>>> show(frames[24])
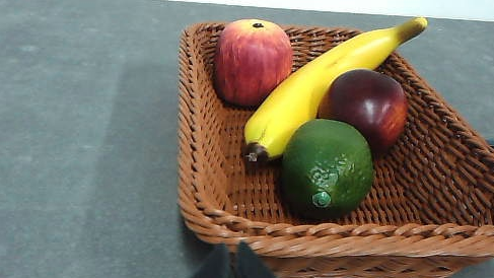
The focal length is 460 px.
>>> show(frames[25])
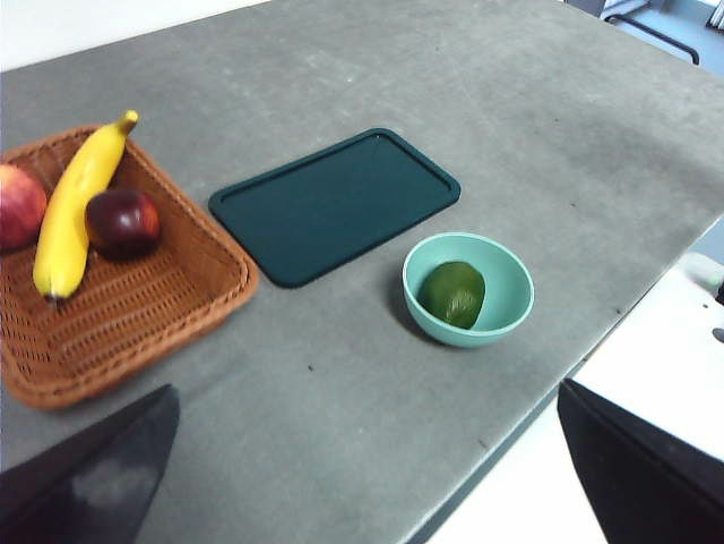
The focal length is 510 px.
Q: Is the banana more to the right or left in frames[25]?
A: left
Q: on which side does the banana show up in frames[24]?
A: right
